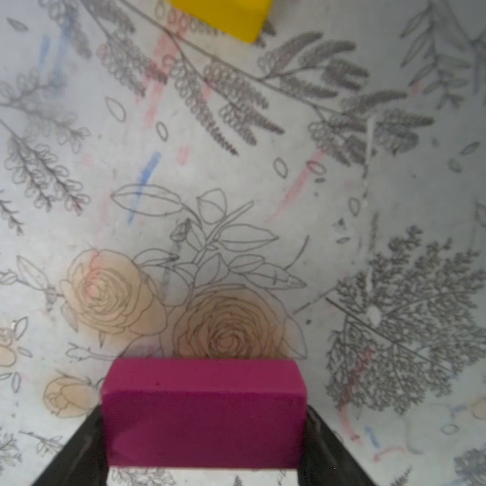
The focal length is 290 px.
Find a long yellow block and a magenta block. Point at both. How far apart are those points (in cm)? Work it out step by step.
Long yellow block: pixel (237, 16), depth ≈ 6.4 cm
Magenta block: pixel (188, 412), depth ≈ 8.4 cm
Difference across the image ≈ 9.3 cm
Depth difference = 8.4 − 6.4 = 2.0 cm
Straight-line distance = √(difference across the image² + depth difference²) = √(9.3² + 2.0²) = 9.5 cm
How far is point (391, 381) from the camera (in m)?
0.10
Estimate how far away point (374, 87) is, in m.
0.08
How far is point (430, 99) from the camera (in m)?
0.08
